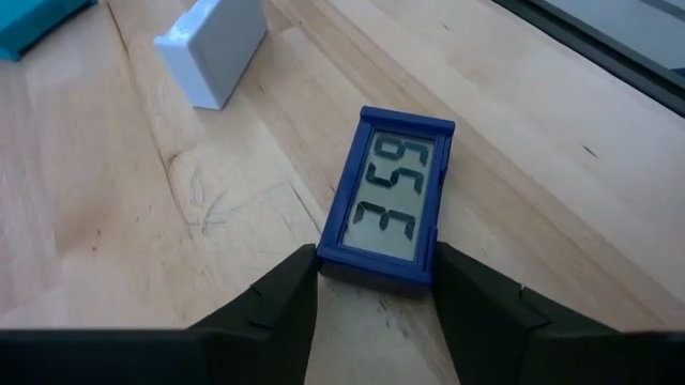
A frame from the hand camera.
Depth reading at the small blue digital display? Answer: 11.1cm
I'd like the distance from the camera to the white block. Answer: 14.2cm
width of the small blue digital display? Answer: 3.2cm
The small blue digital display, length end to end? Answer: 6.0cm
